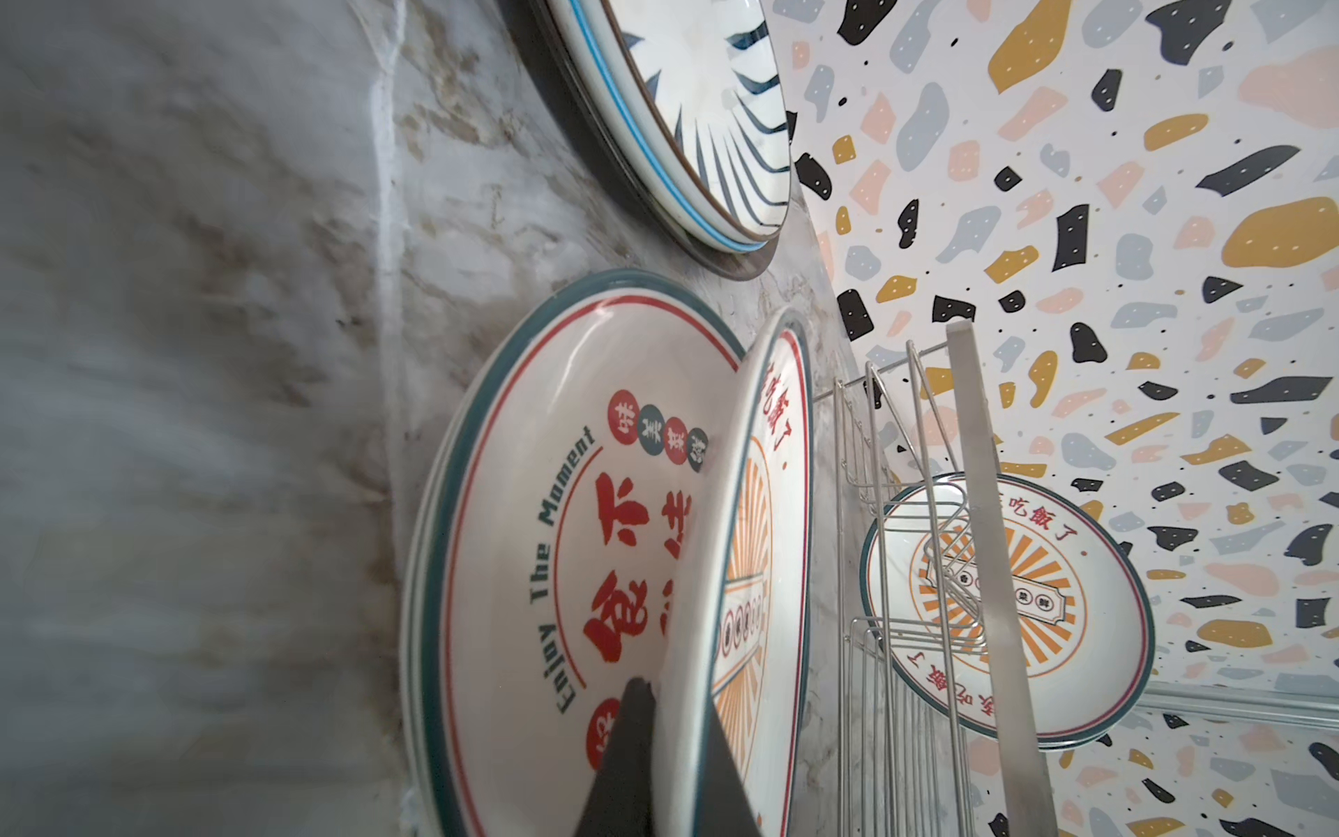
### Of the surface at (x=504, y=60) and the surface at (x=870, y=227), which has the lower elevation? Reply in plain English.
It's the surface at (x=504, y=60).

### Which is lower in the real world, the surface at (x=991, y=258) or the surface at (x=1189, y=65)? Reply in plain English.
It's the surface at (x=991, y=258).

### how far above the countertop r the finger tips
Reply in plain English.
The drop is 5.7 centimetres.

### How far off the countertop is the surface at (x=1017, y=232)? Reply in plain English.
Its height is 15.7 centimetres.

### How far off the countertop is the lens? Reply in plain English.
The camera is at 12.1 centimetres.

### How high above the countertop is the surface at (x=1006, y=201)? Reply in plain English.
It's 15.3 centimetres up.

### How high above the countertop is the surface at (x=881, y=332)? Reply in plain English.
It's 2.3 centimetres up.

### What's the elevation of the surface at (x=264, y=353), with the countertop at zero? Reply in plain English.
Its height is 0.0 centimetres.

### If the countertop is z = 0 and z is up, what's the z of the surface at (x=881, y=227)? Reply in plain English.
Its height is 5.0 centimetres.

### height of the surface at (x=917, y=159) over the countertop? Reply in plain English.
Its height is 9.2 centimetres.

